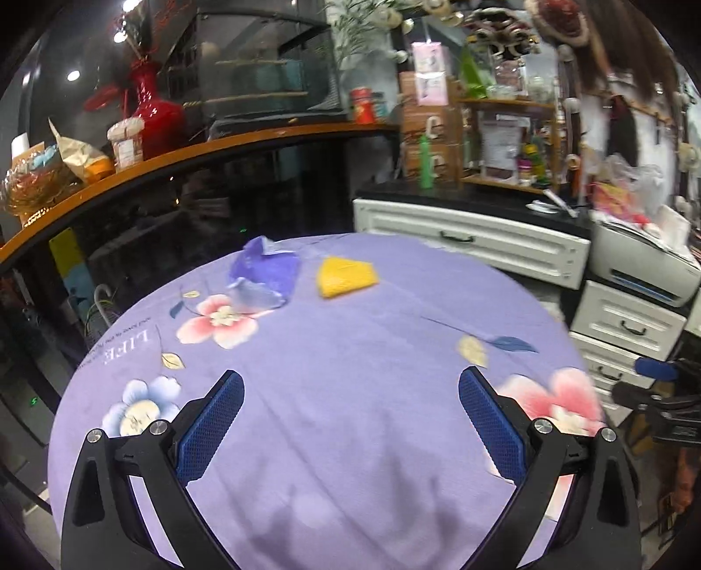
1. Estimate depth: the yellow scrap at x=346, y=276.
39.7 centimetres
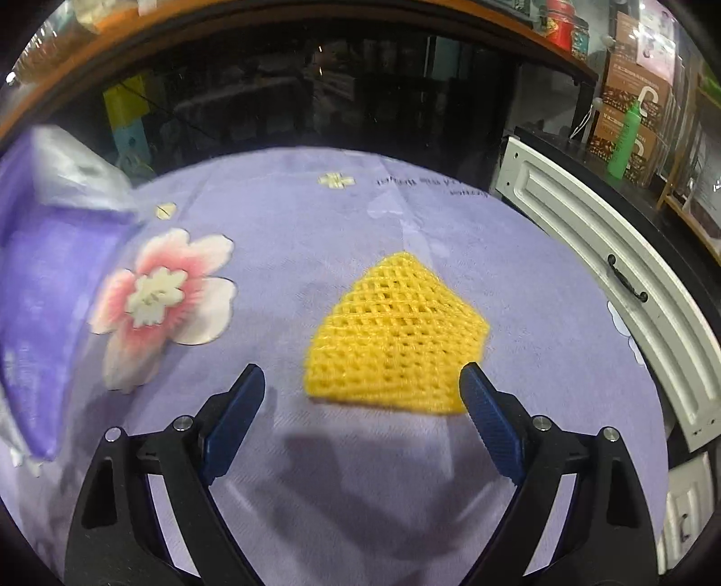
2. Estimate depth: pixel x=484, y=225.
23.1 centimetres
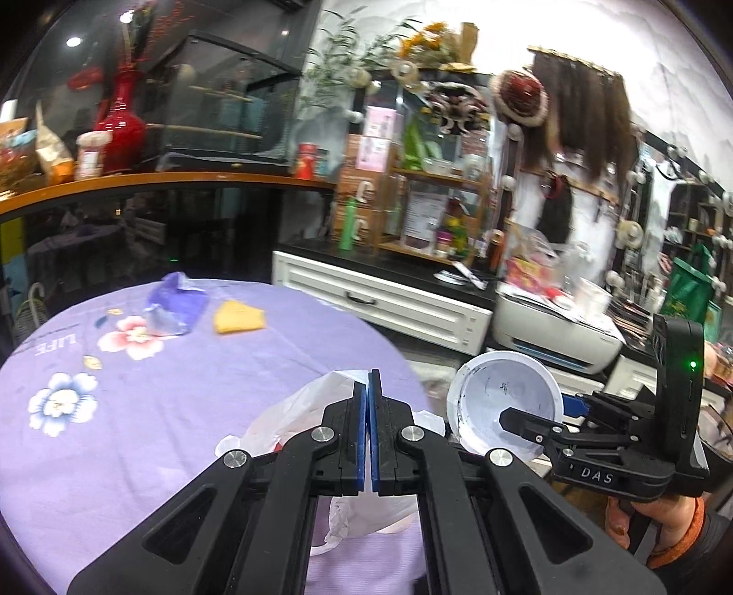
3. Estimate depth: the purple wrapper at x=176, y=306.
43.2 centimetres
